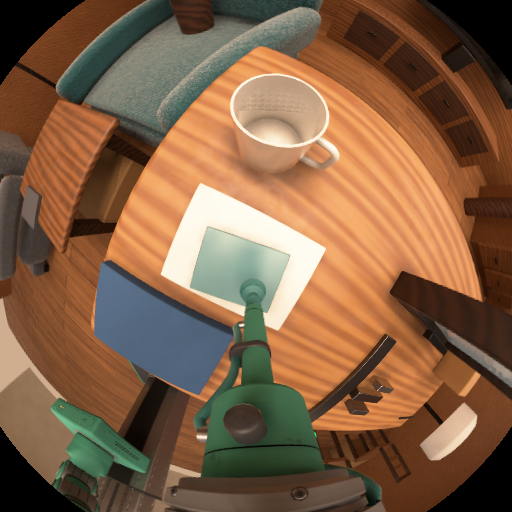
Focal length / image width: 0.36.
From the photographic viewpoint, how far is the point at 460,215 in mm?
1022

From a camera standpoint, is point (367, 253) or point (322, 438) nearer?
point (367, 253)

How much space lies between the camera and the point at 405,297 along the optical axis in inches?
10.11

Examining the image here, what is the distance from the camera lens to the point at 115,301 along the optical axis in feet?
0.853

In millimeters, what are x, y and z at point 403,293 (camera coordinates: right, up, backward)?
(277, -70, -266)

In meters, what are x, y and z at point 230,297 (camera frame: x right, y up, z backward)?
(-0.039, -0.063, -0.277)

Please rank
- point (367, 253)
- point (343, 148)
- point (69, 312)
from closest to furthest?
1. point (343, 148)
2. point (367, 253)
3. point (69, 312)

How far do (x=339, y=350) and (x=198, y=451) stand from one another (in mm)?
2921

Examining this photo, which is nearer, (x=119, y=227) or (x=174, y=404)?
(x=119, y=227)

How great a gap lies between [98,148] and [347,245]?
2.561ft

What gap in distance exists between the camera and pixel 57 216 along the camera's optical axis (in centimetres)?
41.2

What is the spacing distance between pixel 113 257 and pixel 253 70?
0.442 meters

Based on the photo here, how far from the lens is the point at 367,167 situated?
10.41 inches

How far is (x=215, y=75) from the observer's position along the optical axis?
296 mm

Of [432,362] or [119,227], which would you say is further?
[432,362]

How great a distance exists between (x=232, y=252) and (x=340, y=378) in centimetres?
38.3

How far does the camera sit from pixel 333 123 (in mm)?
249

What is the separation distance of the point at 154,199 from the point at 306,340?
1.198 ft

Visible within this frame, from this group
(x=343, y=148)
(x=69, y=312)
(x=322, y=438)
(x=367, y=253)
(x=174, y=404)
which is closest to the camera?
(x=343, y=148)

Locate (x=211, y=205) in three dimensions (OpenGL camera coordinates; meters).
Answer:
(-0.065, 0.074, -0.261)

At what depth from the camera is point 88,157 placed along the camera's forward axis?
38.8 centimetres

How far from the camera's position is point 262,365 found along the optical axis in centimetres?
8.9

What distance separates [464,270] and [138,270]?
871mm
